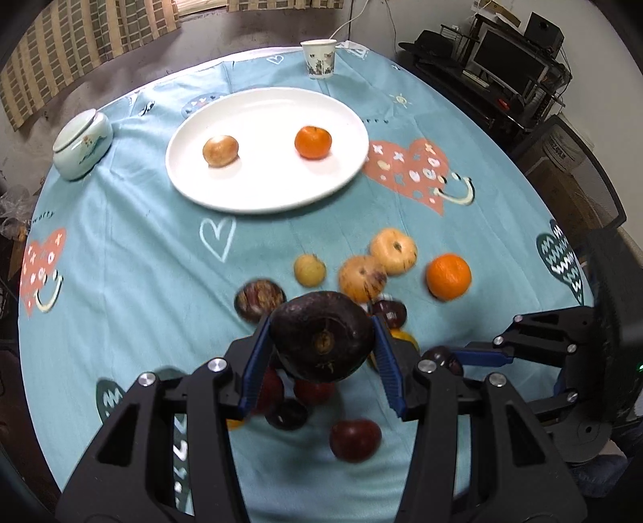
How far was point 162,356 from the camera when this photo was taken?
0.17 metres

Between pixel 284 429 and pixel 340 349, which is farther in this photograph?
pixel 284 429

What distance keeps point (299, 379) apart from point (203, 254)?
0.490 ft

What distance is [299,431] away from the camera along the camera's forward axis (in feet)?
0.53

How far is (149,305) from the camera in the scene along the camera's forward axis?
194 mm

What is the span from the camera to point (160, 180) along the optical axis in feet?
0.86

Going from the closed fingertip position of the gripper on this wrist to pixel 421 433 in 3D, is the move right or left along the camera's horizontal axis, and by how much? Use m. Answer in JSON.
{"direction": "right", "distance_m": 0.027}

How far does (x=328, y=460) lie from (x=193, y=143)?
38.6 cm

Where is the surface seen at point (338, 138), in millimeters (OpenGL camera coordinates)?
(22, 157, -308)

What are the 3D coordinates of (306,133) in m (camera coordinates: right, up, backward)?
(-0.017, 0.140, -0.261)

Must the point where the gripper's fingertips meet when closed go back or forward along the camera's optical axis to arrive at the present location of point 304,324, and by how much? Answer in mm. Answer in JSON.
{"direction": "back", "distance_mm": 27}

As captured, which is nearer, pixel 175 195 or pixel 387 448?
pixel 387 448

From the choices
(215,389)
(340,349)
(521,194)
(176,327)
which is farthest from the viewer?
(521,194)

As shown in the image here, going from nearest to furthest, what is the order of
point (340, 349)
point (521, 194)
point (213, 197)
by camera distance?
1. point (340, 349)
2. point (213, 197)
3. point (521, 194)

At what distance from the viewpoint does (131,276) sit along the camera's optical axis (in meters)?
0.20

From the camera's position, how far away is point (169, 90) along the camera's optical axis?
37.5 cm

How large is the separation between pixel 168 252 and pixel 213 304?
0.08 metres

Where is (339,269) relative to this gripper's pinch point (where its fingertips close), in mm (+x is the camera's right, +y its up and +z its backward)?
(17, 21, -101)

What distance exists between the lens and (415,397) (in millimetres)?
66

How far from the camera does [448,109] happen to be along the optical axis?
15.15 inches

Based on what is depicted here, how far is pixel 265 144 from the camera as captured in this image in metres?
0.29

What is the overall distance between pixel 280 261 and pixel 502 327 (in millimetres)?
253

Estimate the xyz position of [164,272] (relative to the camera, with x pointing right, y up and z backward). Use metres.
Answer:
(-0.157, -0.017, -0.211)

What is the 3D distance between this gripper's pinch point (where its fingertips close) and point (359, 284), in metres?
0.07

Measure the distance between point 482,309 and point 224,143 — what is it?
1.139 feet
